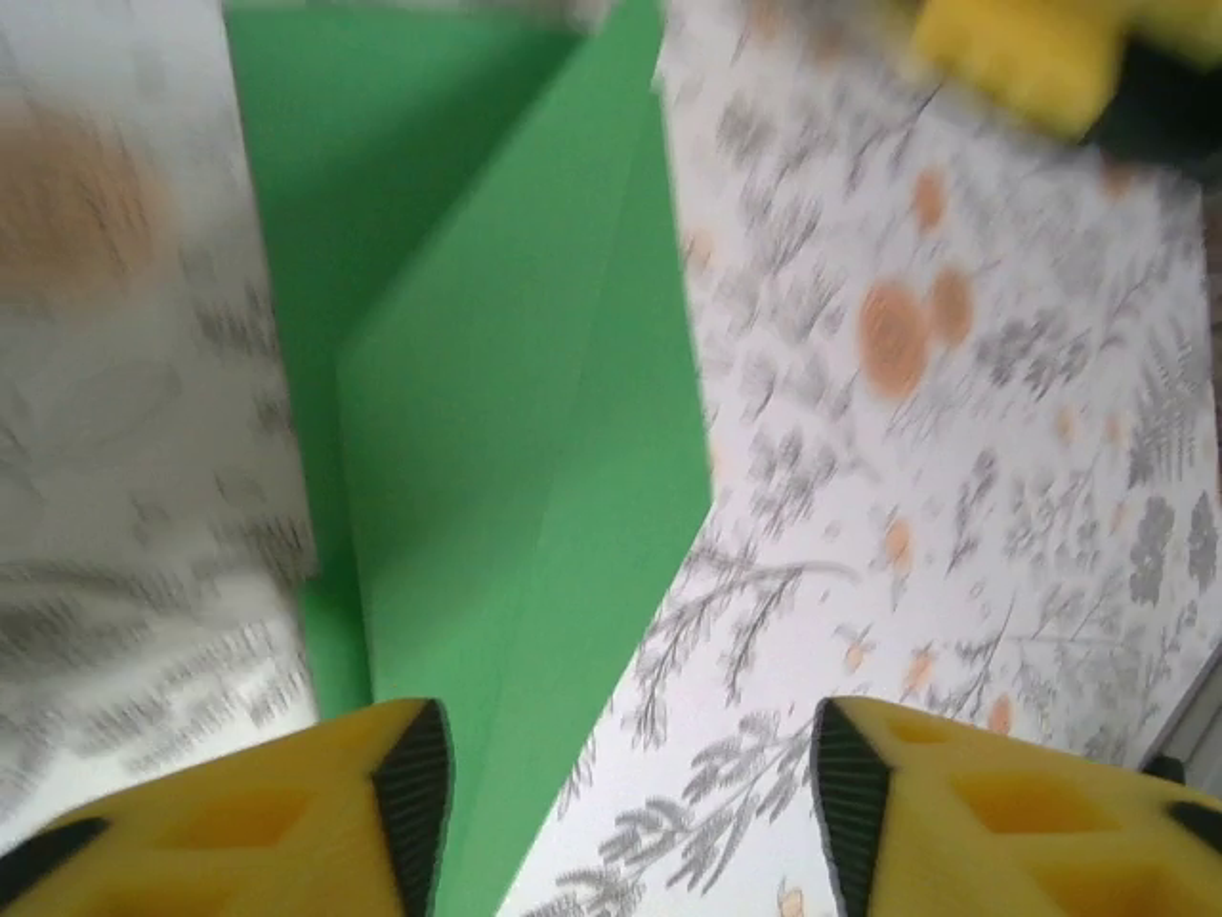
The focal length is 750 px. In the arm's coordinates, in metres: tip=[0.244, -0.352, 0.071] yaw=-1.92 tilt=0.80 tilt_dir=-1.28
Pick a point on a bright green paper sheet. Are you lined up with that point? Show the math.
Bright green paper sheet: pixel (527, 606)
Spot straight below the gripper: (432, 643)
Error right in the image ≈ 0.023 m
Error up in the image ≈ 0.003 m
Image right, in the arm's axes = (cos(yaw), sin(yaw)) = (cos(-1.92), sin(-1.92)) = (-0.342, -0.940)
Image up, in the arm's axes = (-sin(yaw), cos(yaw)) = (0.940, -0.342)
Move = error right * image right + error up * image up = 0.023 * (-0.342, -0.940) + 0.003 * (0.940, -0.342) = (-0.005, -0.023) m
Goal = tip + move = (0.244, -0.352) + (-0.005, -0.023) = (0.239, -0.375) m
Length of the move = sqrt((-0.005)^2 + (-0.023)^2) = 0.024 m
Lined up (within 0.02 m)? 0.024 >= 0.02, so no
